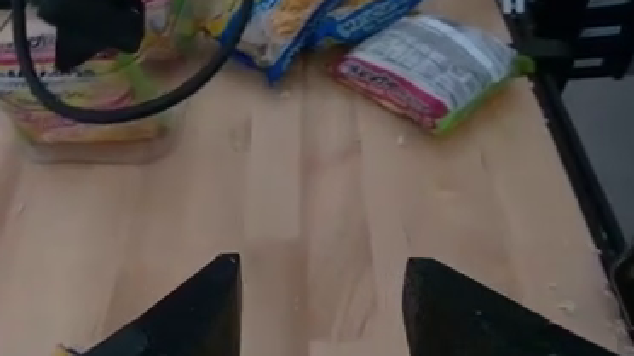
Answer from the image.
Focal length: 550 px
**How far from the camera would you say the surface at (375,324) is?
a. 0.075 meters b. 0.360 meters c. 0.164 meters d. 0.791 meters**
b.

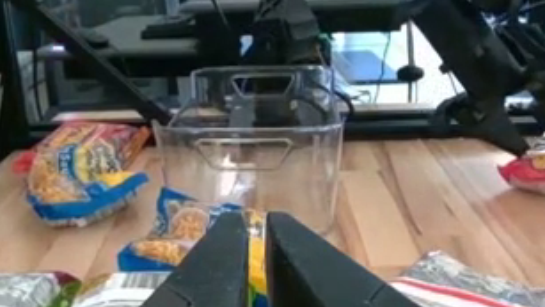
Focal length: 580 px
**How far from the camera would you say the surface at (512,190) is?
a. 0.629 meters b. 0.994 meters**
a.

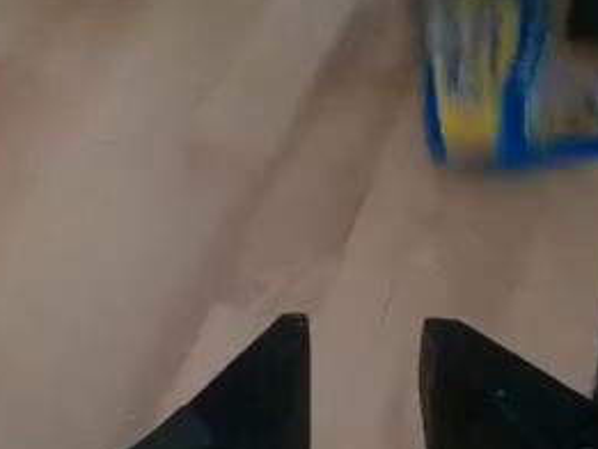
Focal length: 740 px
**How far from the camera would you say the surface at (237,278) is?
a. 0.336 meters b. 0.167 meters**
a.

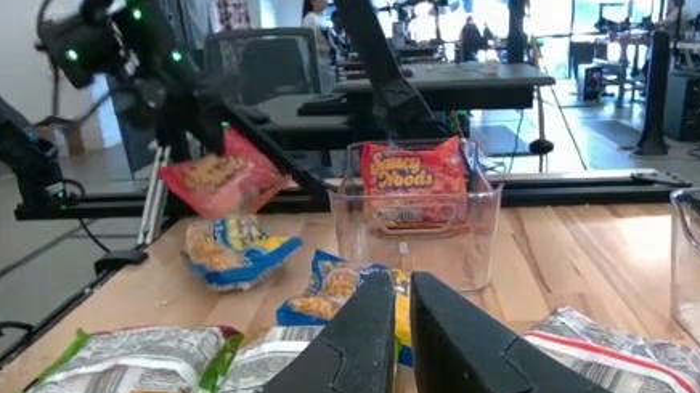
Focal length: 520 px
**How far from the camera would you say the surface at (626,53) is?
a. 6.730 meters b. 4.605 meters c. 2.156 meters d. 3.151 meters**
b.

